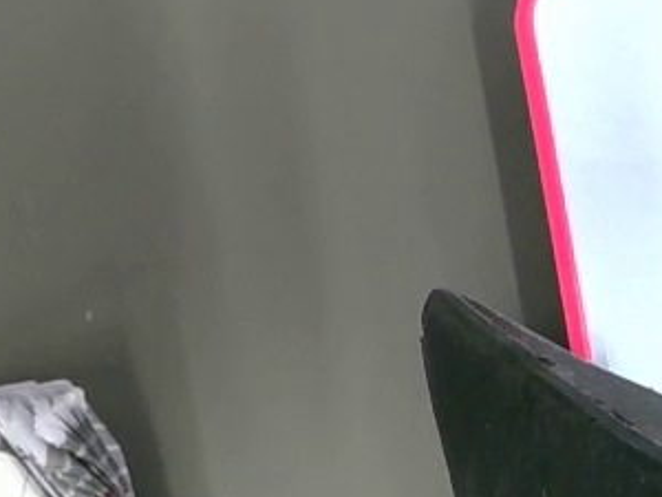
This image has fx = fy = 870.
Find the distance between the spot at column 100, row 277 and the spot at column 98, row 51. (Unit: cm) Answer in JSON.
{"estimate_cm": 8.1}
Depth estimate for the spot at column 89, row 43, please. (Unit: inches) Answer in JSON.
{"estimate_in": 11.8}
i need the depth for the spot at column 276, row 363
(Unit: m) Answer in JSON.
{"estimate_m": 0.297}
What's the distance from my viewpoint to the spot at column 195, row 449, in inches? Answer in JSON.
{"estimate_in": 11.6}
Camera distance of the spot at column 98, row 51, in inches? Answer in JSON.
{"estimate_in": 11.8}
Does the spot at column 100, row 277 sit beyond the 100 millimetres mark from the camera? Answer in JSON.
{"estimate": true}
